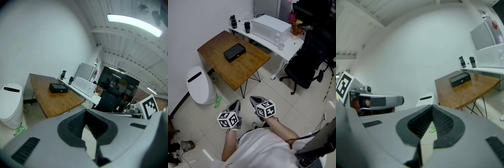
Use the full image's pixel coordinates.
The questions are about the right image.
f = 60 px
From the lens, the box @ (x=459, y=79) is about 0.52 meters away.
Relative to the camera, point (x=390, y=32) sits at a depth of 1.14 meters.
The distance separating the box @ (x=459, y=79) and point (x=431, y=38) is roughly 1.09 meters.
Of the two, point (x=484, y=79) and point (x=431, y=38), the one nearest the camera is point (x=484, y=79).
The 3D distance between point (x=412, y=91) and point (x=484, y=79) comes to 1.39 meters.
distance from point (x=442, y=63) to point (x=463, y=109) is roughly 1.10 meters
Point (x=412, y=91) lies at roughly 1.46 meters from the camera.
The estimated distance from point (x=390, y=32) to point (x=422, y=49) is 1.06 meters.
